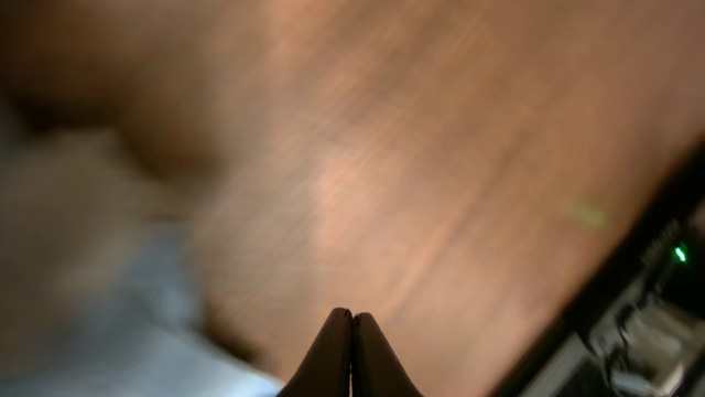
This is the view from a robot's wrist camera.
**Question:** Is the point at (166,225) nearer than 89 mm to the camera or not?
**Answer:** no

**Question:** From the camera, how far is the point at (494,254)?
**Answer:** approx. 216 mm

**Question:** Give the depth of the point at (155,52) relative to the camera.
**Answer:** approx. 92 mm

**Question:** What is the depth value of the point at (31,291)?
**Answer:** approx. 101 mm

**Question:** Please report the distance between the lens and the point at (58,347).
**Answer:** approx. 111 mm

